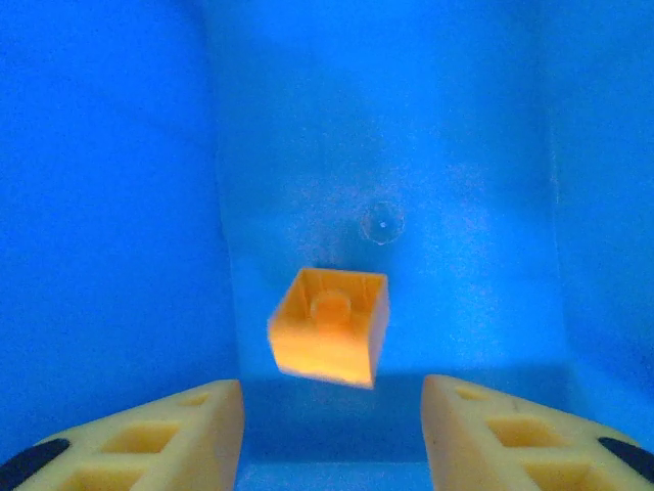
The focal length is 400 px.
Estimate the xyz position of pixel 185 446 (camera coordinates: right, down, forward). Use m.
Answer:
(-0.022, 0.031, 0.062)

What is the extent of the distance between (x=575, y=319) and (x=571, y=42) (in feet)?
0.300

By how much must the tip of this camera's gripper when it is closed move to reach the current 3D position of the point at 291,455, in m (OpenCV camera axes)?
(-0.016, 0.049, 0.067)

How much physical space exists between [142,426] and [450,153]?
129mm

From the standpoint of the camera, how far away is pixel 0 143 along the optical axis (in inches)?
2.72

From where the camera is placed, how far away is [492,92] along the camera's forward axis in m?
0.145

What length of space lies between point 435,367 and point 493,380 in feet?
0.070

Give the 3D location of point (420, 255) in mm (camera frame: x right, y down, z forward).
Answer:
(35, 3, 151)

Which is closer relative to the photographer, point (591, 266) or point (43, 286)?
point (43, 286)

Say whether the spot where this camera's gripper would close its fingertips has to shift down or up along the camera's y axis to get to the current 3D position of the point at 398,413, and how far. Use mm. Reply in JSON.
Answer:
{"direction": "down", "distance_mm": 29}

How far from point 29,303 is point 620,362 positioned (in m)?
0.150

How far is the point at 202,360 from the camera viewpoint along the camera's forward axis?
0.130 meters

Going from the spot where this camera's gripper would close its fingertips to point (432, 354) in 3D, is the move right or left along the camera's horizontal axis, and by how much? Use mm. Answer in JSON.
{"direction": "right", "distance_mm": 39}

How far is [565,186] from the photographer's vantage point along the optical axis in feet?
0.448

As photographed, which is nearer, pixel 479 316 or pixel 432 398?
pixel 432 398

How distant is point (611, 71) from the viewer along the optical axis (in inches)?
4.25

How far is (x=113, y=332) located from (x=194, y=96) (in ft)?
0.302

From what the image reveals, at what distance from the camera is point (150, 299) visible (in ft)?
0.348

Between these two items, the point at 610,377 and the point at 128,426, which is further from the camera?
the point at 610,377

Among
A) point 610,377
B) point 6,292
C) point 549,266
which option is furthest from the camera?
point 549,266

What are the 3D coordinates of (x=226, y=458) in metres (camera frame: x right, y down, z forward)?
(-0.021, 0.043, 0.081)

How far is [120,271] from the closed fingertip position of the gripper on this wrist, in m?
0.059

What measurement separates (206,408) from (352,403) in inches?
3.67

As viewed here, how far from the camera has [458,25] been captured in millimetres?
146

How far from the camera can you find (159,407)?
7.5cm

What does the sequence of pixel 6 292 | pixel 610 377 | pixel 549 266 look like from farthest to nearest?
pixel 549 266 → pixel 610 377 → pixel 6 292

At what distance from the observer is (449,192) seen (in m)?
0.148
